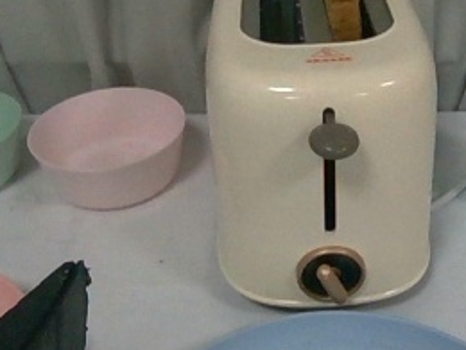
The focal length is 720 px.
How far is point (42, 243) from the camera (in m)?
0.484
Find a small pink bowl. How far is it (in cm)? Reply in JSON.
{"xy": [106, 142], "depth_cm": 57.4}
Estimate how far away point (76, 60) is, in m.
0.577
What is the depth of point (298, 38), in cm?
41.1
